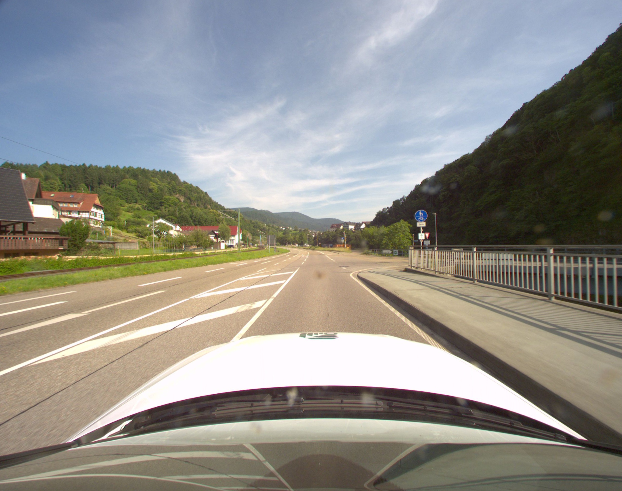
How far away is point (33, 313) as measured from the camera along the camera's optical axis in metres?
5.65

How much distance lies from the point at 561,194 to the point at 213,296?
10971 centimetres

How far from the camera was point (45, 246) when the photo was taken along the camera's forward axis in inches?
890

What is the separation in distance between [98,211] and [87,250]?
6196cm

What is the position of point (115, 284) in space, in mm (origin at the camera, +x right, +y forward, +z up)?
(-8883, 10341, -1761)

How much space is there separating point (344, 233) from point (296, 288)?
57874mm

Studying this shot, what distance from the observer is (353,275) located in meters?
11.6

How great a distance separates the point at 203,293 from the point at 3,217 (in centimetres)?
2669

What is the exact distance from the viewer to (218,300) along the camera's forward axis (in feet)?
22.5

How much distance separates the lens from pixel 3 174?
22.8 m

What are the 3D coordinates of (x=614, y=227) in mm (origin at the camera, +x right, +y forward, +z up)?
(72047, 55975, 3876)

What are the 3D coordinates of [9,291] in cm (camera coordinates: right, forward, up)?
(-1025, 780, -157)

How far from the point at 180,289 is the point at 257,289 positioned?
3070 millimetres

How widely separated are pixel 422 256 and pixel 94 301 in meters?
12.7

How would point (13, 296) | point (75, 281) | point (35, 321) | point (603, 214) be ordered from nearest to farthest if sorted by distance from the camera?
point (35, 321), point (13, 296), point (75, 281), point (603, 214)

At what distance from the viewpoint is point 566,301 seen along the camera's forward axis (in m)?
4.86

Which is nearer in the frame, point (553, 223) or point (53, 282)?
point (53, 282)

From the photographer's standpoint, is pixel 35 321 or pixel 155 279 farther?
pixel 155 279

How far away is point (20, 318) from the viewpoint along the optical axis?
17.3 ft

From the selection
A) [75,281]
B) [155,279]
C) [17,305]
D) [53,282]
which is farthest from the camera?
[155,279]

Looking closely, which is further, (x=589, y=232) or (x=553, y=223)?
(x=553, y=223)

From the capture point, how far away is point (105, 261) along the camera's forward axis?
20968 millimetres

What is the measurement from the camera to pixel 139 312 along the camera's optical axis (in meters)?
5.71
